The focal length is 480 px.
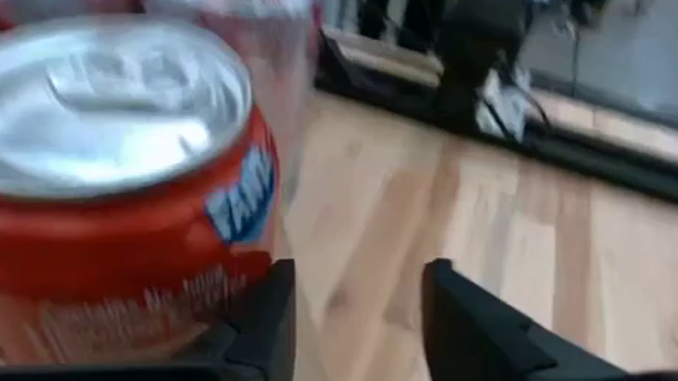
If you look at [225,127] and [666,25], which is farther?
[666,25]

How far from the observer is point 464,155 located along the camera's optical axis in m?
0.556

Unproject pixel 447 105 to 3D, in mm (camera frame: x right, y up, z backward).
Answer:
(130, 102, -580)

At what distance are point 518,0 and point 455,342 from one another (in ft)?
1.660

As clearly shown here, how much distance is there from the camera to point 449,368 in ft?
0.283

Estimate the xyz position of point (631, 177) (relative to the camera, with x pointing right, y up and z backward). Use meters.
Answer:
(0.328, 0.014, -0.547)

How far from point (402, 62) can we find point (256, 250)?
61.1 centimetres

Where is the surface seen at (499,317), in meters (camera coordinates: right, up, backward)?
(0.026, -0.020, -0.077)

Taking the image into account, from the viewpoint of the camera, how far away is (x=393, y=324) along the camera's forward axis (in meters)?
0.373

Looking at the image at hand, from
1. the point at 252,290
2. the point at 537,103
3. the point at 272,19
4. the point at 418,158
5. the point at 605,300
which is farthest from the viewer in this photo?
the point at 537,103

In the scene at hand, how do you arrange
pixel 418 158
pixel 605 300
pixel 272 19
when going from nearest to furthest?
pixel 272 19 < pixel 605 300 < pixel 418 158

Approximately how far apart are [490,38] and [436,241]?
0.230m

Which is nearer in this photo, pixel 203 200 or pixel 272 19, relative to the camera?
pixel 203 200

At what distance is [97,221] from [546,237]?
465 mm

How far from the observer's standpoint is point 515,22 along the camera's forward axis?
0.499 meters

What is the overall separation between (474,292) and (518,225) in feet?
1.381

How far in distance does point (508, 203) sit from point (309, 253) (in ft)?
0.736

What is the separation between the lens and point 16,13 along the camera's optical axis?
0.451ft

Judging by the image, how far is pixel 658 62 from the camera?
10.159 ft

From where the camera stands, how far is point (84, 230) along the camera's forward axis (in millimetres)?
80

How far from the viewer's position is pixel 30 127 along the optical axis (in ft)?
0.286

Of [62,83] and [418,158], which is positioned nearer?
[62,83]

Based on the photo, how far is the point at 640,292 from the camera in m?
0.444
